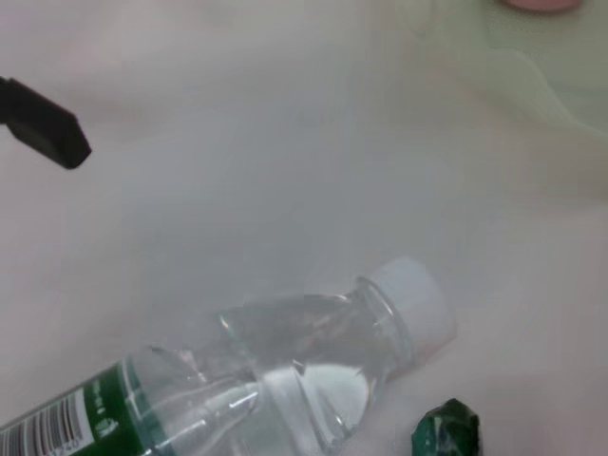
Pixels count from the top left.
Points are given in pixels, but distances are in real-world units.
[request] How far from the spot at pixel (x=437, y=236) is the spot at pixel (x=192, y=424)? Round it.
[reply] about 0.12 m
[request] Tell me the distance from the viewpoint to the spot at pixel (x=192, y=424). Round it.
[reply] about 0.16 m
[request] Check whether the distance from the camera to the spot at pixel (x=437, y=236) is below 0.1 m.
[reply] no
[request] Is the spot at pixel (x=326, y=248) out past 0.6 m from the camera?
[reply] no
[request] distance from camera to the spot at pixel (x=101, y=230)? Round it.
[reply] about 0.23 m
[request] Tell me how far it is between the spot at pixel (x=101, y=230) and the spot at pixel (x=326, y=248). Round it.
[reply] about 0.09 m
